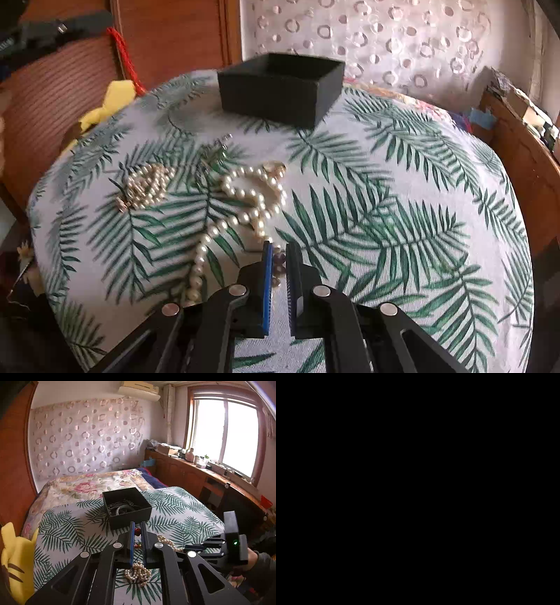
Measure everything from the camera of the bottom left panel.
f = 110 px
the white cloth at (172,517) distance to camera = 36 centimetres
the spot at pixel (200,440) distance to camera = 152 centimetres
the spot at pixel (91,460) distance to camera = 182 centimetres
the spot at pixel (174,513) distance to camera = 38 centimetres
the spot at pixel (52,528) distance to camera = 25 centimetres
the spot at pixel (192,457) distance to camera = 147 centimetres
